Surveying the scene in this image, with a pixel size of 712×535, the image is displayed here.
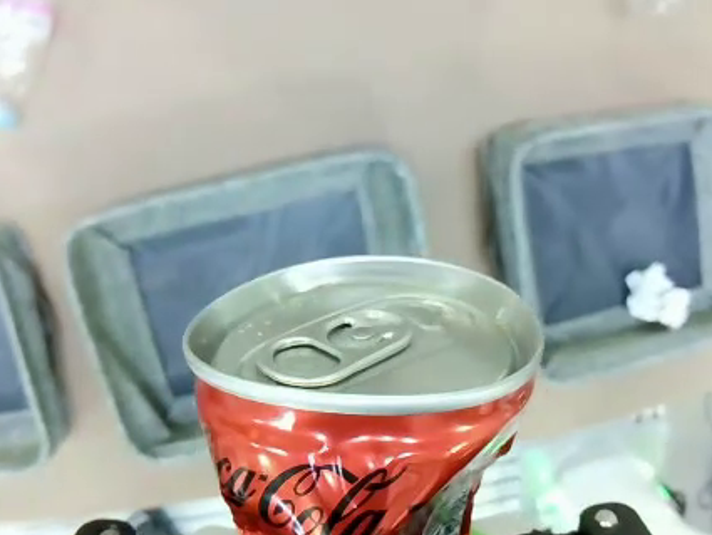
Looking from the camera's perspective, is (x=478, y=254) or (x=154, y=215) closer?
(x=154, y=215)

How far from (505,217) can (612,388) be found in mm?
261

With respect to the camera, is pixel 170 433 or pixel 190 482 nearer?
pixel 170 433

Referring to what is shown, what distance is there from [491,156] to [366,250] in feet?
0.462

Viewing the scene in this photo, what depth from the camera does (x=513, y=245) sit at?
1.634 ft

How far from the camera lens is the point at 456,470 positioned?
0.327 ft

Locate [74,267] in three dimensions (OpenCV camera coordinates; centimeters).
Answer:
(-22.6, -0.3, 45.7)

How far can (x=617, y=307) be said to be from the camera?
1.958 feet

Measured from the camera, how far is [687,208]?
584mm

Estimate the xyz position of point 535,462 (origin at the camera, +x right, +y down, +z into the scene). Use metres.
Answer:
(0.250, 0.263, 0.790)

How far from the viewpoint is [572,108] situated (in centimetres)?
55.7

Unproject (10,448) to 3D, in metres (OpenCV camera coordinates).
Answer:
(-0.356, 0.181, 0.541)

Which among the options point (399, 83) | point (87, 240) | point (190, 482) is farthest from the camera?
point (190, 482)

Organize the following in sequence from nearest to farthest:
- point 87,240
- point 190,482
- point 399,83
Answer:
point 87,240, point 399,83, point 190,482

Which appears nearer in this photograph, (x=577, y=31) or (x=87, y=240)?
(x=87, y=240)

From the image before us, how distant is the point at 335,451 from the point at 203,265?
467mm

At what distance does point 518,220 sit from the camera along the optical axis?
48.4 centimetres

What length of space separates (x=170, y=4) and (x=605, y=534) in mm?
532

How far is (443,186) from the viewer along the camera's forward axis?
55.9 cm

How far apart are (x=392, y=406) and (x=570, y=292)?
534mm

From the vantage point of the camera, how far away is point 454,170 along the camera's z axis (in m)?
0.557

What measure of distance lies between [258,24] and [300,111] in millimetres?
88

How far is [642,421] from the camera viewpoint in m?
0.803
